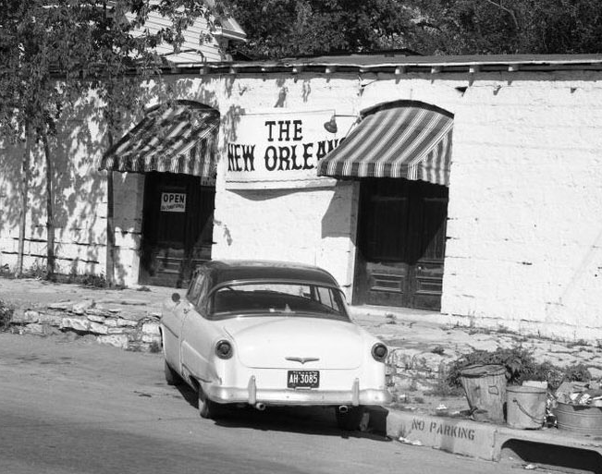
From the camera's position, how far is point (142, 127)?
22779mm

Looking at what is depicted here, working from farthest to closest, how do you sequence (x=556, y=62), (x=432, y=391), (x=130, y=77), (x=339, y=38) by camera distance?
(x=339, y=38) > (x=130, y=77) > (x=556, y=62) > (x=432, y=391)

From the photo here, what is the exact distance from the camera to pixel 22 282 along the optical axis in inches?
923

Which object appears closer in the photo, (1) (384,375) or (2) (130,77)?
(1) (384,375)

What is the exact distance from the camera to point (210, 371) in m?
12.4

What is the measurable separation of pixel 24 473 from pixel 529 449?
5.16 metres

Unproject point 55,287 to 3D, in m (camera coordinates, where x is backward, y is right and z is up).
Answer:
(-22.88, -4.50, -0.93)

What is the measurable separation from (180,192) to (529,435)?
40.6 feet

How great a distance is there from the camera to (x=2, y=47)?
23088mm

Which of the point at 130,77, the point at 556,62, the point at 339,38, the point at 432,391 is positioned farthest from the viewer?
the point at 339,38

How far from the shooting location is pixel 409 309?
65.7 feet

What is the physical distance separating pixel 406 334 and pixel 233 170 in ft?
17.1

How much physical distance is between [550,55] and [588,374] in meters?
6.52

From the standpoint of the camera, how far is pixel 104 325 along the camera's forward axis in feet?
62.8

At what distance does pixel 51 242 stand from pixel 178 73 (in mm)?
4274

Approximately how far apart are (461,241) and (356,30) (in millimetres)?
31771

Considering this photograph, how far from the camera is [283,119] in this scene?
68.9ft

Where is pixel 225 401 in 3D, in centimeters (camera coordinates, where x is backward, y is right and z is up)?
(-1216, -74, -161)

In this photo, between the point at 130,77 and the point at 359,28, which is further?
the point at 359,28

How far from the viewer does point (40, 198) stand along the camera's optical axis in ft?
80.7

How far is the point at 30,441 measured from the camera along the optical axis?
10.8 m

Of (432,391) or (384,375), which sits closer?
(384,375)

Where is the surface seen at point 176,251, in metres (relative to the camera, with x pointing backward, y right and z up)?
(-23.24, -2.33, -0.28)
